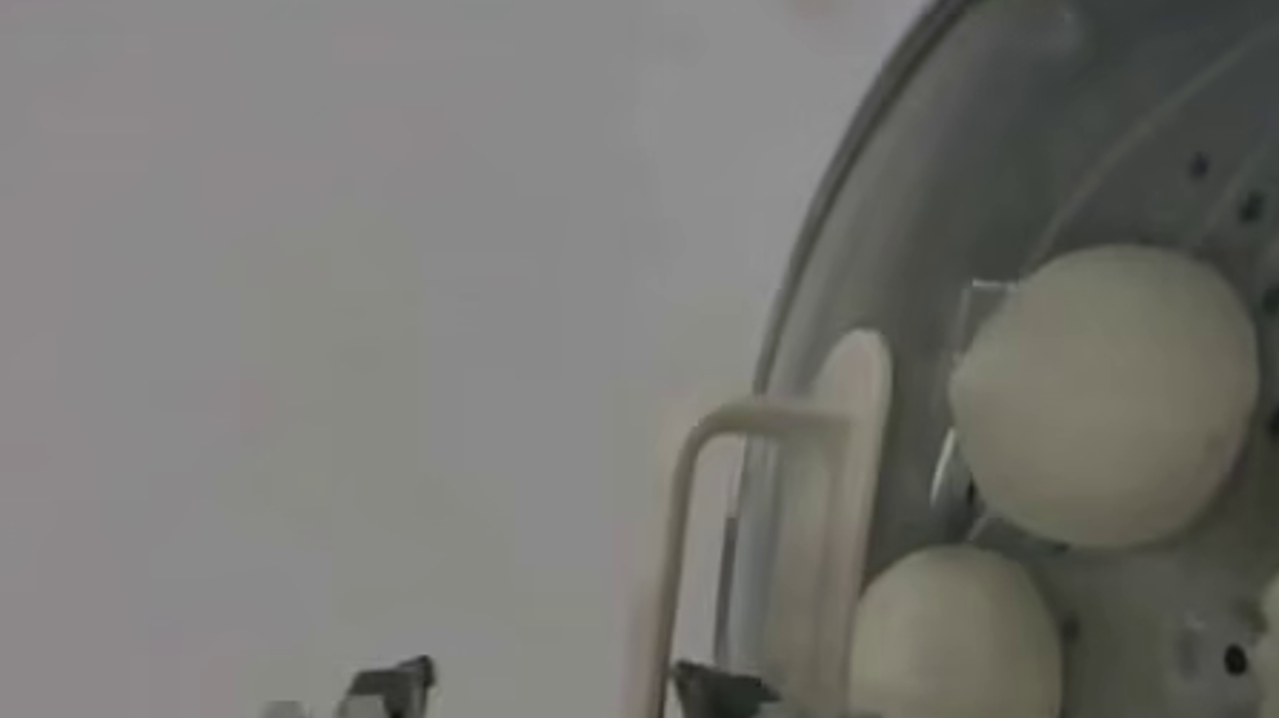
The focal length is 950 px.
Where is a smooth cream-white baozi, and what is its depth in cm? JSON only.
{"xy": [1103, 387], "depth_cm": 23.0}
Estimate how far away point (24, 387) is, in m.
0.551
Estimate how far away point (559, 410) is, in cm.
56.5
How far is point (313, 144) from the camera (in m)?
0.566
